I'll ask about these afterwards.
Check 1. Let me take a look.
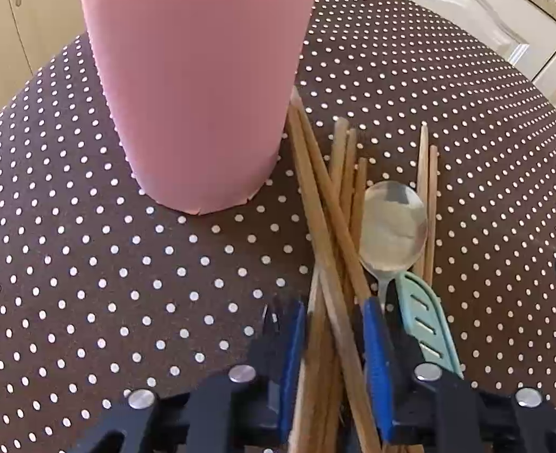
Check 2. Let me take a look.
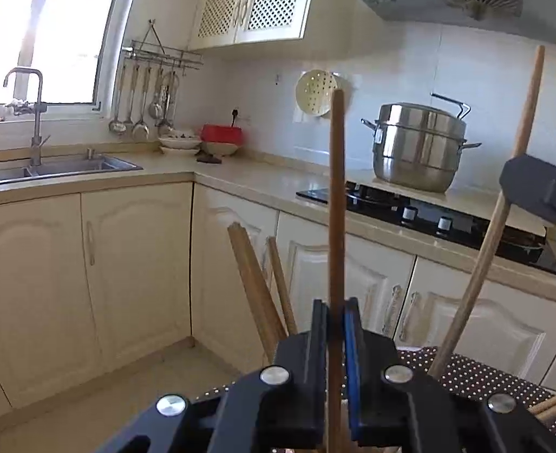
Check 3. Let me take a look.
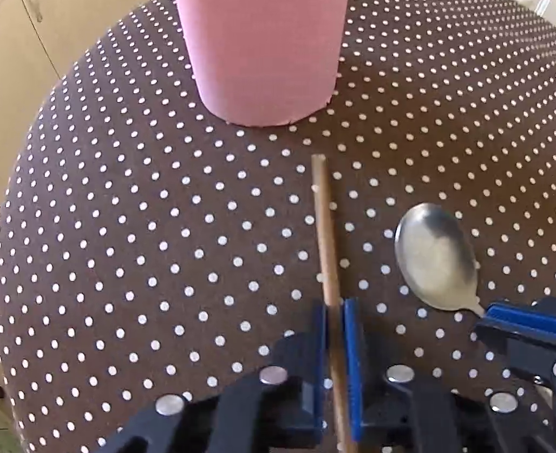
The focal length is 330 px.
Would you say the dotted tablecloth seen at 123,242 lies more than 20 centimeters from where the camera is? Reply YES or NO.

NO.

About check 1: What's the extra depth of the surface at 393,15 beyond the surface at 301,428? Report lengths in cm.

Just about 16.4 centimeters.

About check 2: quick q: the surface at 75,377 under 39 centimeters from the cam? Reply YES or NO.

NO.

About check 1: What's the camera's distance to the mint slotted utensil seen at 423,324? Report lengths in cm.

Roughly 12.1 centimeters.

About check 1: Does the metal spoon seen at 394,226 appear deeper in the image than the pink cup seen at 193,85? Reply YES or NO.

YES.

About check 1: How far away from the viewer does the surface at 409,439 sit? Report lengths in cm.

Looks like 6.2 centimeters.

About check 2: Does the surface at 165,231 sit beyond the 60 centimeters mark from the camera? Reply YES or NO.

YES.

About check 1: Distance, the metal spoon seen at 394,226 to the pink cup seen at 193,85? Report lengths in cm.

About 10.6 centimeters.

